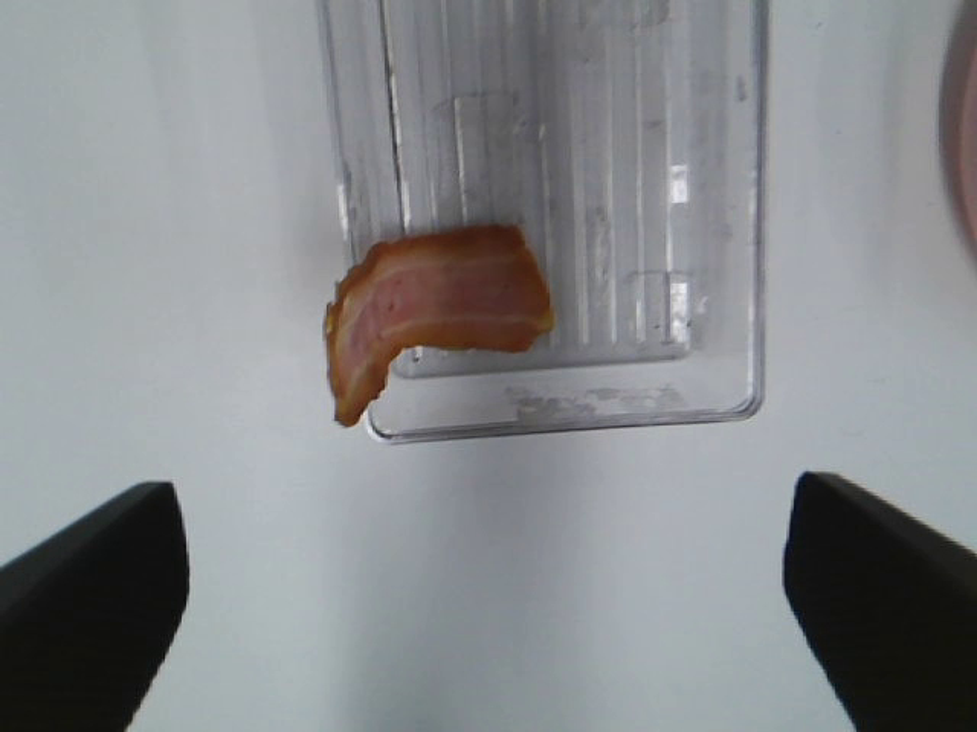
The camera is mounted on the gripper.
Operator: how much left or right till im lined up with the bacon strip at (466,288)
In cm, please. Number only. Count left as positive.
Robot: 0.5
Operator: How far does the arm still need to advance before the fingertips are even with the bacon strip at (466,288), in cm? Number only.
Robot: 16.7
